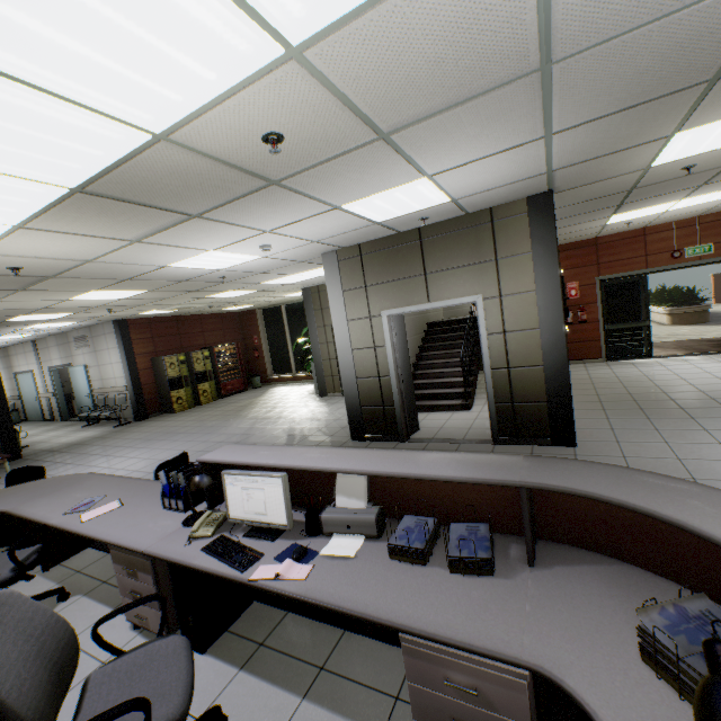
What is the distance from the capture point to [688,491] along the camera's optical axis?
55.4 inches

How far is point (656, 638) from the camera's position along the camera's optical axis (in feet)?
3.76

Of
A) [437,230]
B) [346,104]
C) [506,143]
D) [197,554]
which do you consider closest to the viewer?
[346,104]

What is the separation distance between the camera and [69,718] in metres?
2.14

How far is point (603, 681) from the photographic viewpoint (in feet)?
3.86

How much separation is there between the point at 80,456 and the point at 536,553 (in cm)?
979

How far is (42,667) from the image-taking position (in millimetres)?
1446

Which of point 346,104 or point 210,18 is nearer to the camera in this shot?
point 210,18

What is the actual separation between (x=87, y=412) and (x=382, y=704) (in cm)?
1363

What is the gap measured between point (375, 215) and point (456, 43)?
105 inches

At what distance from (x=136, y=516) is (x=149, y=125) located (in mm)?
2799

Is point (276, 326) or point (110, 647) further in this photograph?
point (276, 326)

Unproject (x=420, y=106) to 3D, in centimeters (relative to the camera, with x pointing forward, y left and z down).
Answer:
(221, -37, -155)

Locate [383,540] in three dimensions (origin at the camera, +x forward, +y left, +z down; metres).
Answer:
(2.11, -0.13, 1.05)

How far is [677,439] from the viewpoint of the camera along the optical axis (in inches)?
178

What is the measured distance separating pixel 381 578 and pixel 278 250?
471 cm

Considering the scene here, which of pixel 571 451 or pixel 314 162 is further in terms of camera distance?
pixel 571 451

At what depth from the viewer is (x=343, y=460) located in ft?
7.52

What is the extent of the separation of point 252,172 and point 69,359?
1431cm

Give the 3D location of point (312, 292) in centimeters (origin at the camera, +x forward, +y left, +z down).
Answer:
(1048, 139, -198)

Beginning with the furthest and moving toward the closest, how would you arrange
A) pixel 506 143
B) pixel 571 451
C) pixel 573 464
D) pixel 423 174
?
pixel 571 451
pixel 423 174
pixel 506 143
pixel 573 464

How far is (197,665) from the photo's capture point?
2365mm

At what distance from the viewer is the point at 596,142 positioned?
125 inches
